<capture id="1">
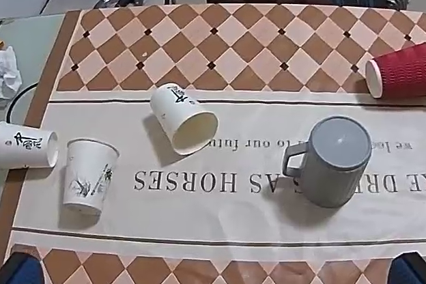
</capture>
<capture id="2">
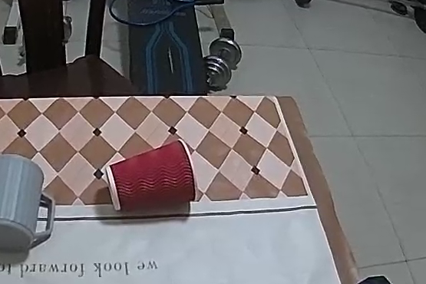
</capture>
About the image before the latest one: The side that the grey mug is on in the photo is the right.
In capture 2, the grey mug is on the left.
